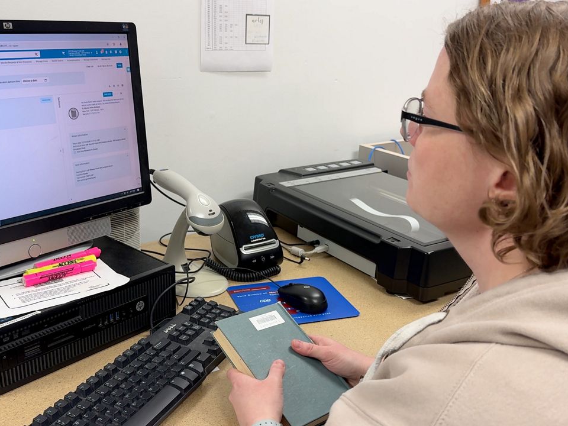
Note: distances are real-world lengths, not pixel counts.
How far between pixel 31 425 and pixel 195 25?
975 millimetres

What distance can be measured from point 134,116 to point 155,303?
0.35 meters

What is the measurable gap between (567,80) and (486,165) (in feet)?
0.40

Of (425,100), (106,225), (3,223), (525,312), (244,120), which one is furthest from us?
(244,120)

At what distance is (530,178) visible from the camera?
590 mm

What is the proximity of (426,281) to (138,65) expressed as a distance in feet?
2.29

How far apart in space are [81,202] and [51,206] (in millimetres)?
60

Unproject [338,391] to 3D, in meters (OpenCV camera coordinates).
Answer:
(0.08, 0.26, 0.83)

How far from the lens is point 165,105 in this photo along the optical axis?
1.36 metres

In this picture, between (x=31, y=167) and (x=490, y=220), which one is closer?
(x=490, y=220)

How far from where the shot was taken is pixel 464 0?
1.90 meters

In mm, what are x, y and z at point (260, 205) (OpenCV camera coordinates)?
(-65, -20, 1514)

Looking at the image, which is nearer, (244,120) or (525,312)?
(525,312)

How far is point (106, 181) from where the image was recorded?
3.41 feet

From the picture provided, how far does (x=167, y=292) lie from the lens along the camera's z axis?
40.0 inches

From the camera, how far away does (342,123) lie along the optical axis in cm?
175

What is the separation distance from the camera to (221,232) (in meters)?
1.25

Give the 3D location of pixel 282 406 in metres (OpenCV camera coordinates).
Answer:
(0.00, 0.27, 0.78)

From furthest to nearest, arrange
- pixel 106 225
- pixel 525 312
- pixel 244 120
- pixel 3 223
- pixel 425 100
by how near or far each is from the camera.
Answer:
pixel 244 120 > pixel 106 225 > pixel 3 223 > pixel 425 100 > pixel 525 312

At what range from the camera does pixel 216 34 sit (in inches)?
54.5

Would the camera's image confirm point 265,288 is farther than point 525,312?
Yes

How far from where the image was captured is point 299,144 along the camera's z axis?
66.0 inches

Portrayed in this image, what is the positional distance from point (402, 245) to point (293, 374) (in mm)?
409
